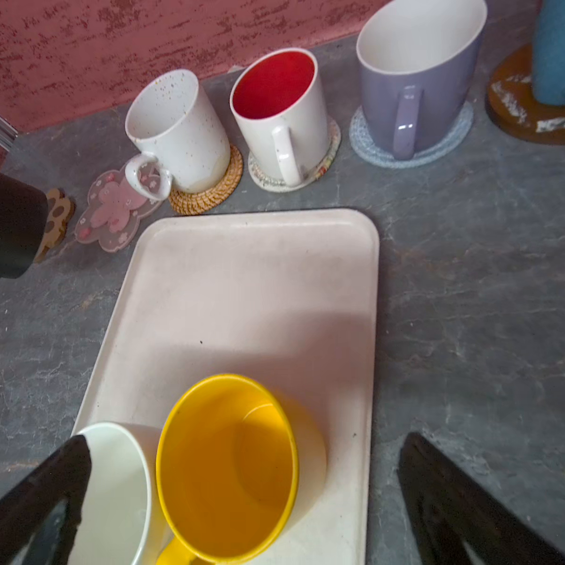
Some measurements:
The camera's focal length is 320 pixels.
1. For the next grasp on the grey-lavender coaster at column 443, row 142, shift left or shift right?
Right
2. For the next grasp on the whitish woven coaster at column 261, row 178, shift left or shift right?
Right
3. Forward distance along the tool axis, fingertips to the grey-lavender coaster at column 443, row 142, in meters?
Around 0.246m
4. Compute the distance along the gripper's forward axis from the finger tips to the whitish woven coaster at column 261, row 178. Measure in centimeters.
Around 30.4cm
